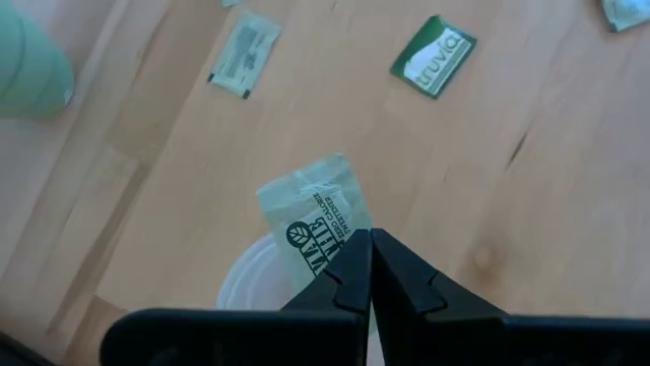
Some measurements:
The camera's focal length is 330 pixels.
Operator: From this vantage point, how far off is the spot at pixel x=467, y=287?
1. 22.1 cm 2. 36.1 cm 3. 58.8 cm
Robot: 1
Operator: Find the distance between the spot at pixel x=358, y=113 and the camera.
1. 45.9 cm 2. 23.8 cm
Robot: 2
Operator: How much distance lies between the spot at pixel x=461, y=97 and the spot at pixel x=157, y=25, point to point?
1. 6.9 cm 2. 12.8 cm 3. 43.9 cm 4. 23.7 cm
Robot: 4
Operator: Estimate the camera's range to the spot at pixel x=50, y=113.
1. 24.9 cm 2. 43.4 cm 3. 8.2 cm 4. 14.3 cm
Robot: 1
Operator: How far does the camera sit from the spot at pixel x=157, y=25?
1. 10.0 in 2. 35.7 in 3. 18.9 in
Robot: 1
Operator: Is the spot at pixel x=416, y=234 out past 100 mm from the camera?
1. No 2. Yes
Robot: 2
